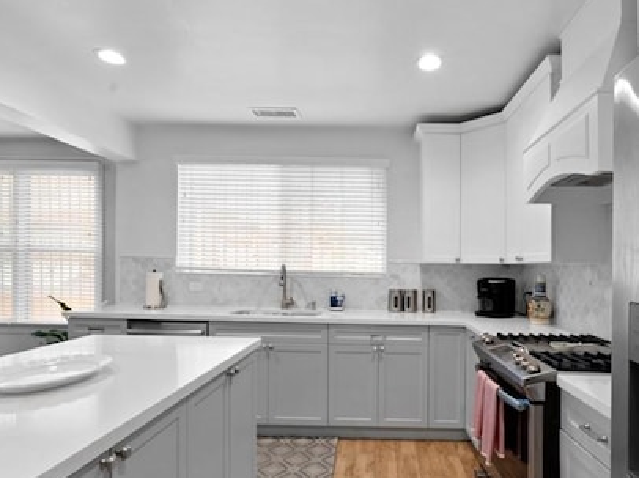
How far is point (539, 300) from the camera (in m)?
3.34
